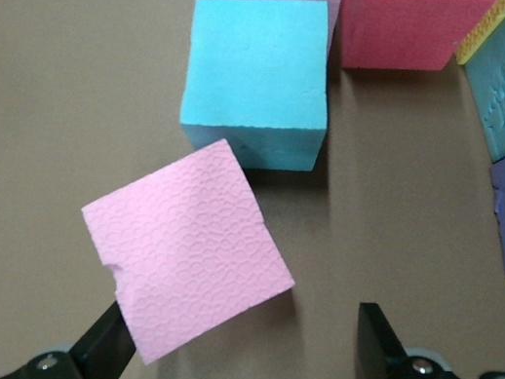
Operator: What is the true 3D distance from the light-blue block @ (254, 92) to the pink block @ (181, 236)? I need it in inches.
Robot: About 2.5 in apart.
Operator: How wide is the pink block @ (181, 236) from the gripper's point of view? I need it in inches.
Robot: Around 2.1 in, I'd say.
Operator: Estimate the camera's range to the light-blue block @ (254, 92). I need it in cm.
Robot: I'd say 14.9 cm.
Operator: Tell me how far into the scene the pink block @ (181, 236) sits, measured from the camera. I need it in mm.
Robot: The depth is 131 mm.
